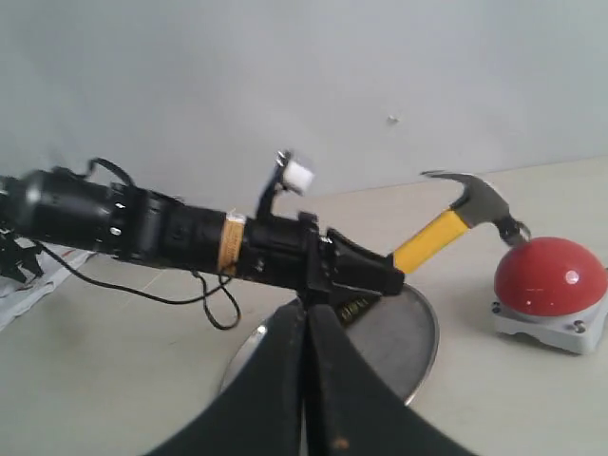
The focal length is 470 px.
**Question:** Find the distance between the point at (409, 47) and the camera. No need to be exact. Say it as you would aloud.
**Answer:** twenty-eight inches

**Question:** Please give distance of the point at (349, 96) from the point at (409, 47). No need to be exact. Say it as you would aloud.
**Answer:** six inches

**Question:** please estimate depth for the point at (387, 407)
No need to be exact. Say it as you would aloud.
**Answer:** three inches

